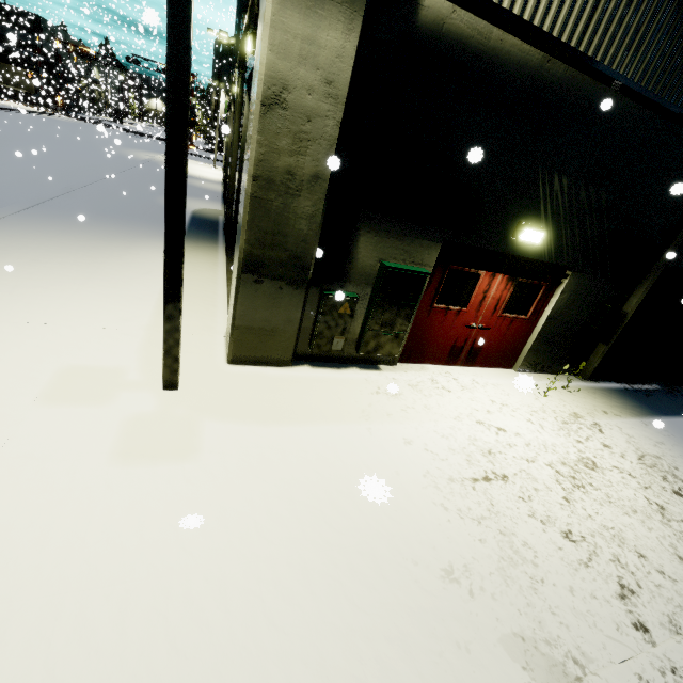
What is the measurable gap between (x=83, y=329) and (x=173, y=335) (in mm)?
2090

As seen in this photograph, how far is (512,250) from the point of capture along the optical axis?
19.0ft

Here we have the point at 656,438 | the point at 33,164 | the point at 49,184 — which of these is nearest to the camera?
the point at 656,438

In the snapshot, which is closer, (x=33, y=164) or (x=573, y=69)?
(x=573, y=69)

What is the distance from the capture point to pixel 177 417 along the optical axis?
3930 mm

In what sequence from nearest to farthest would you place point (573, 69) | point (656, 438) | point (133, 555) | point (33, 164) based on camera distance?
point (133, 555)
point (573, 69)
point (656, 438)
point (33, 164)

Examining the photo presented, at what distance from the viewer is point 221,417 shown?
4102 mm

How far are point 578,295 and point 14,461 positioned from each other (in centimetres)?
874

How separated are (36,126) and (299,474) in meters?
41.0

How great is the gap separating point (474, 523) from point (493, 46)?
559cm

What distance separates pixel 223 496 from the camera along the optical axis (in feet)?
10.5

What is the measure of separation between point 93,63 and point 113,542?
97600 millimetres

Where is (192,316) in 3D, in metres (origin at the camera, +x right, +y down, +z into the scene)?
(-2.67, -0.45, 6.13)

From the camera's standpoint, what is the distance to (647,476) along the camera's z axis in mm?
5188

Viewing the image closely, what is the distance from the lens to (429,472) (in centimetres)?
414

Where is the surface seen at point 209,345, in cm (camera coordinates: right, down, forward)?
(-210, 6, 543)

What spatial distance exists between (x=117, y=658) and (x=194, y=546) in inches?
29.5

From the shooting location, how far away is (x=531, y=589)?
315 cm

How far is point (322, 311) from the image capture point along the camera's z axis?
5094mm

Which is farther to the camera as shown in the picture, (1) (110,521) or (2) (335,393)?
(2) (335,393)

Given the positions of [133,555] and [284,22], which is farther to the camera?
[284,22]

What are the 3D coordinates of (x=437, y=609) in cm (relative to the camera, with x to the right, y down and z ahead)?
(78, 220, 280)

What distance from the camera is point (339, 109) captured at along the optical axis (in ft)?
12.6
